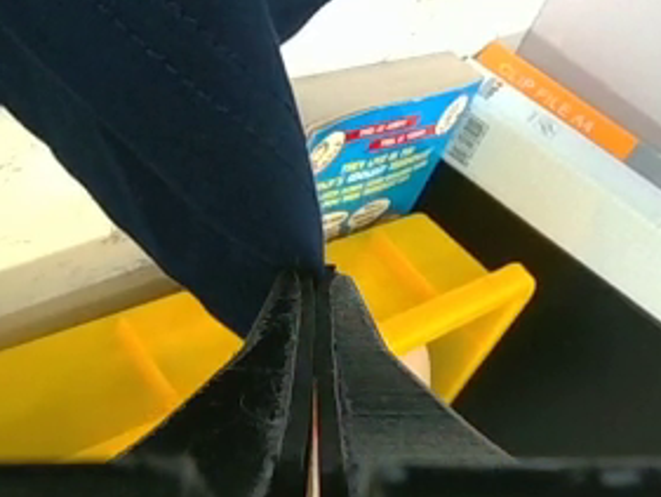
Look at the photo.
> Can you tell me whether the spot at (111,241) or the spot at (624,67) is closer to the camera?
The spot at (111,241).
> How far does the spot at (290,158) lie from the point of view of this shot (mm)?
155mm.
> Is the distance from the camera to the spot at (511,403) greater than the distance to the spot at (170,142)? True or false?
True.
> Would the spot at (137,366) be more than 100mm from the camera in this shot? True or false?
True.
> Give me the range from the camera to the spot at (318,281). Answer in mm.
141mm.
